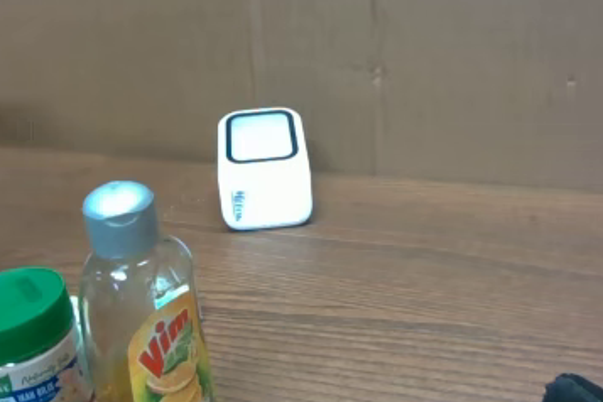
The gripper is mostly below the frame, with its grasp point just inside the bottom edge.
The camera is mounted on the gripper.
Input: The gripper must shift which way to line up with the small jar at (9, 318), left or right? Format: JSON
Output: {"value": "left"}
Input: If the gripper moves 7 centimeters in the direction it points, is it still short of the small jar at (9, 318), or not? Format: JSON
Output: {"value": true}
